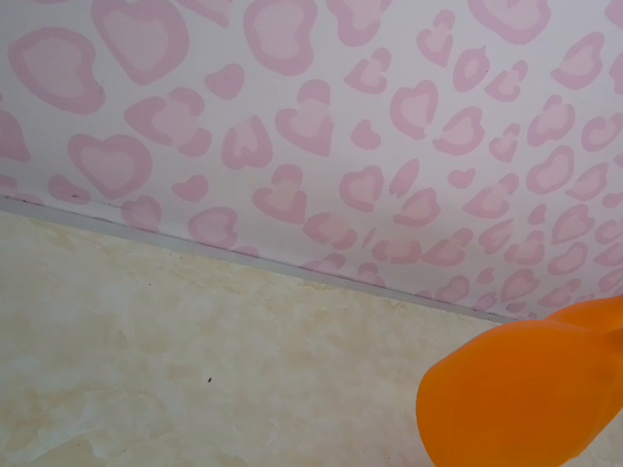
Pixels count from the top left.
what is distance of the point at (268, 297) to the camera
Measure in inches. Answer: 20.5
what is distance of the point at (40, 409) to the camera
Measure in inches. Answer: 14.0
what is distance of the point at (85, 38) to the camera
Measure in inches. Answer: 16.6
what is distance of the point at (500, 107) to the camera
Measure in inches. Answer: 19.5
